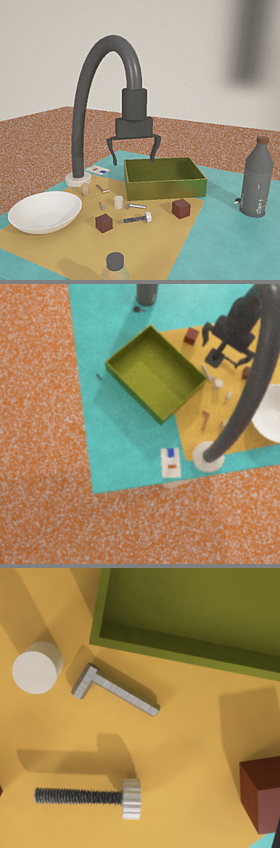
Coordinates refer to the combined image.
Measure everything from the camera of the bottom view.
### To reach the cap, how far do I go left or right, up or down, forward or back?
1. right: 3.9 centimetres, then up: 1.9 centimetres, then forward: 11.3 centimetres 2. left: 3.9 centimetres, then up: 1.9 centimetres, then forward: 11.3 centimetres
2. left: 3.9 centimetres, then up: 1.9 centimetres, then forward: 11.3 centimetres

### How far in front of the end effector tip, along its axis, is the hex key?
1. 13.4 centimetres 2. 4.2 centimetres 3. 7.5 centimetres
1. 13.4 centimetres

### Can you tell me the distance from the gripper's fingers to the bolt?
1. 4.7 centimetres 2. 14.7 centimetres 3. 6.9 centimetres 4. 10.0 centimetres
2. 14.7 centimetres

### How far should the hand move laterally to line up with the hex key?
Right: 0.4 centimetres

